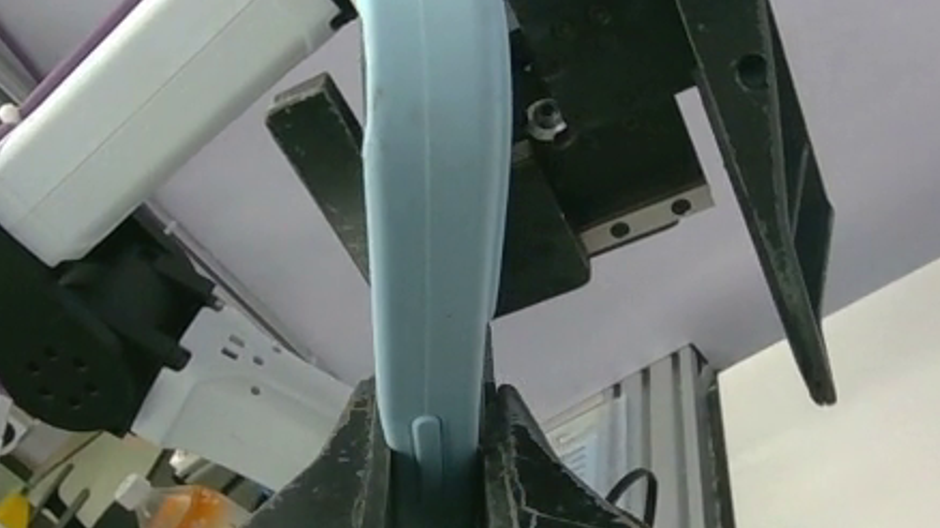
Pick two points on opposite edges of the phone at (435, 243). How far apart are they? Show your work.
Actual span ≈ 1.4 cm
Edges: (369, 247), (504, 240)
Span in pixels = √((504 - 369)² + (247 - 240)²) = 135 px
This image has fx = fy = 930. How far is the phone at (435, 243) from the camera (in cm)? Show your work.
Distance from the camera = focal length × actual span / span in pixels = 930 × 1.4 / 135 = 9.6 cm
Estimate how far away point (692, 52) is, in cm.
24.8
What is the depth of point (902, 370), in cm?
58.9
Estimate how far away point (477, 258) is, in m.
0.095
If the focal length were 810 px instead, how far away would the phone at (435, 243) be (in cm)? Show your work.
Distance from the camera = focal length × actual span / span in pixels = 810 × 1.4 / 135 = 8.4 cm
